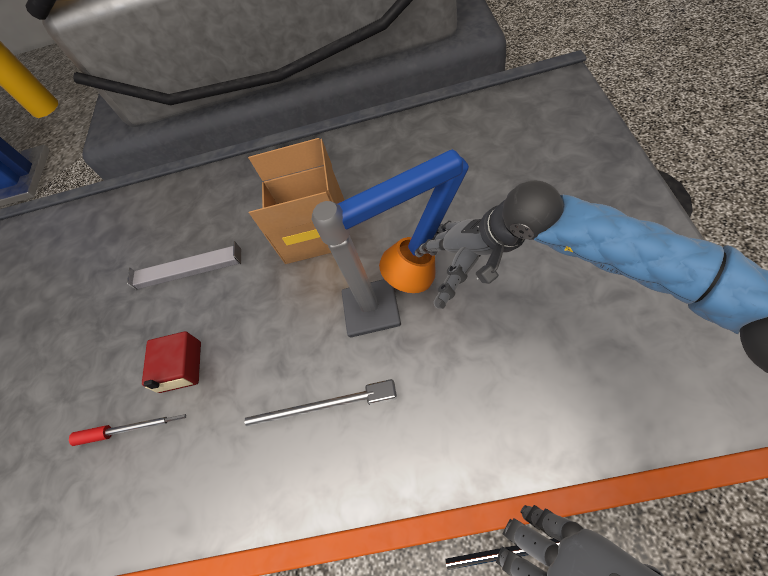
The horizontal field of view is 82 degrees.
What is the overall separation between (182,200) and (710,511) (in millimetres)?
1785

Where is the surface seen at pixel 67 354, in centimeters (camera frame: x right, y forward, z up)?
(-72.0, 100.0, -15.1)

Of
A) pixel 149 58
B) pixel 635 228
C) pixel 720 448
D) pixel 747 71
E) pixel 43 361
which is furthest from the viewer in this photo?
pixel 747 71

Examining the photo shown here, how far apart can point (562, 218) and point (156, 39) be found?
2.005 meters

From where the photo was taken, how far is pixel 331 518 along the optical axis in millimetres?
731

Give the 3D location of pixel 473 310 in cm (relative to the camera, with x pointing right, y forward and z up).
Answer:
(17.6, 86.6, -4.4)

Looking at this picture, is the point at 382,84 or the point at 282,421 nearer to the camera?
the point at 282,421

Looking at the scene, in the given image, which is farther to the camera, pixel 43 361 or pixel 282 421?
pixel 43 361

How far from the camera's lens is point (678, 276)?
1.547ft

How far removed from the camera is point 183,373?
853 mm

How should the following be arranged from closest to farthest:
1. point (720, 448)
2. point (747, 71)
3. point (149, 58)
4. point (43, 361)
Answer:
point (720, 448) → point (43, 361) → point (149, 58) → point (747, 71)

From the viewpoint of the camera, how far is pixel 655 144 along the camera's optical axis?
79.87 inches

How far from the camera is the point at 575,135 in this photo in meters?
1.036

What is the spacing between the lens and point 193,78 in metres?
2.004

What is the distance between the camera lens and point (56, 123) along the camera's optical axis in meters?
3.075

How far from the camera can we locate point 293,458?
791mm

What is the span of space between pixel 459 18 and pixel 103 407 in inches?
85.55

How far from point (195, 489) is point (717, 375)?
3.030 ft

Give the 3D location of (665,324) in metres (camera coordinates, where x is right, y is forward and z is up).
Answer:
(0.502, 0.784, -0.065)

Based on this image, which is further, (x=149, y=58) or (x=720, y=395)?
(x=149, y=58)

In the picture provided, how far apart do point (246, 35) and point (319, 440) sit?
1803 mm

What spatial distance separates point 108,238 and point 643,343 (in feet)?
4.163

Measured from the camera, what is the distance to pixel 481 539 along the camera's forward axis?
4.598 feet
